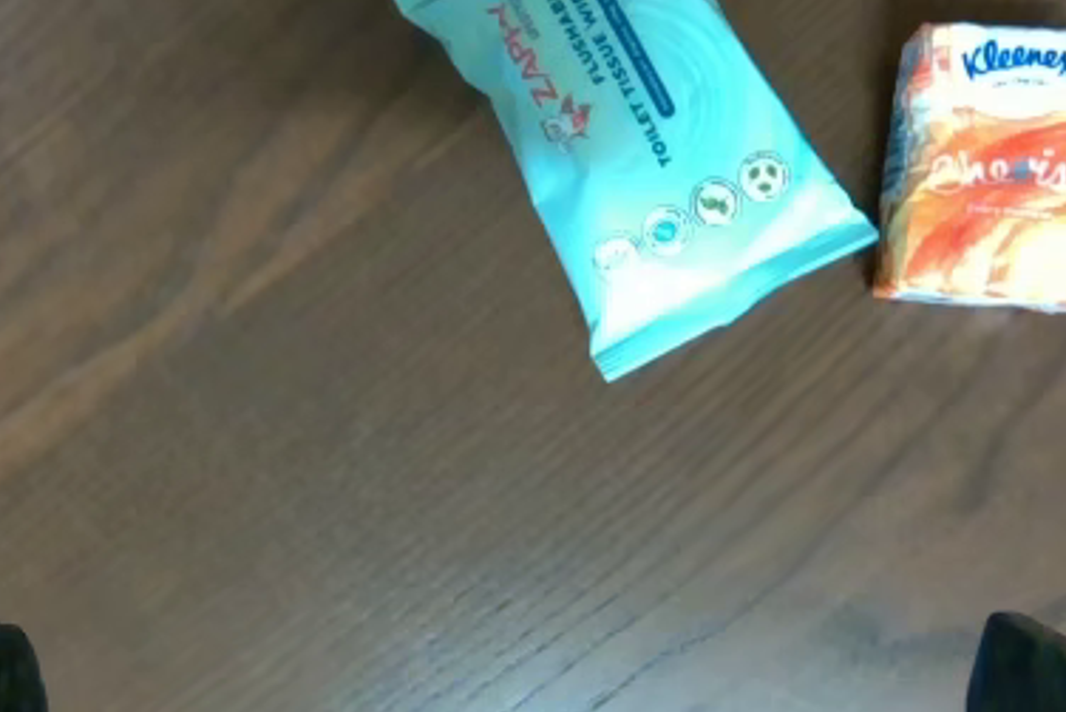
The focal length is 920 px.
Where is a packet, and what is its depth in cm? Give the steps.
Position in the image: (690, 202)
Edges: (524, 171), (745, 48)
Size in pixels = √((745 − 524)² + (171 − 48)²) = 253 px
True size ≈ 6.9 cm
Distance from the camera = focal length × true size ÷ size in pixels = 920 × 6.9 ÷ 253 = 25.1 cm
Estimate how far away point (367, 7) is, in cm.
28.7
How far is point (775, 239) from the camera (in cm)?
25.2
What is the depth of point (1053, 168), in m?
0.235
